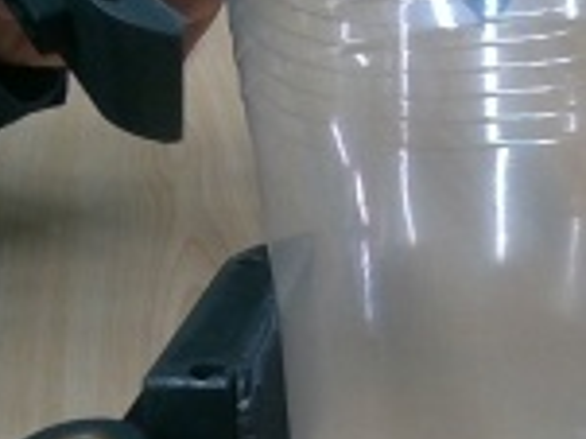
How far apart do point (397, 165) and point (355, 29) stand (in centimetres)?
1.3

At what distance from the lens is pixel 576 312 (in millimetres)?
75

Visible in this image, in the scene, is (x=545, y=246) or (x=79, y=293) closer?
(x=545, y=246)

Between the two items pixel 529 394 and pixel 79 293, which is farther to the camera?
pixel 79 293

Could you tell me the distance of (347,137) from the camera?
3.11 inches

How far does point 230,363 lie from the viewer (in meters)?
0.077

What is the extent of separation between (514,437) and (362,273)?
2.1 centimetres

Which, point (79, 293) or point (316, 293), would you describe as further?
point (79, 293)

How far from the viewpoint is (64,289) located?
1.095 ft

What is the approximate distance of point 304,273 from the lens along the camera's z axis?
3.31 inches

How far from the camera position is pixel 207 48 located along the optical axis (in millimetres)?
466

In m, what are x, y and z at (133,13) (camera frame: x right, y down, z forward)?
(-0.021, -0.028, 0.123)

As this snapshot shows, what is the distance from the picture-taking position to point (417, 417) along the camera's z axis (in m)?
0.079

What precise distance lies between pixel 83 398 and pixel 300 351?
0.727 feet

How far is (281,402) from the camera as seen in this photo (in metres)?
0.084

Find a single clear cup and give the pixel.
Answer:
(502,192)

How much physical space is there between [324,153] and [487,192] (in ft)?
0.052

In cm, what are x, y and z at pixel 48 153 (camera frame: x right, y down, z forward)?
(-10.8, -2.9, 40.7)
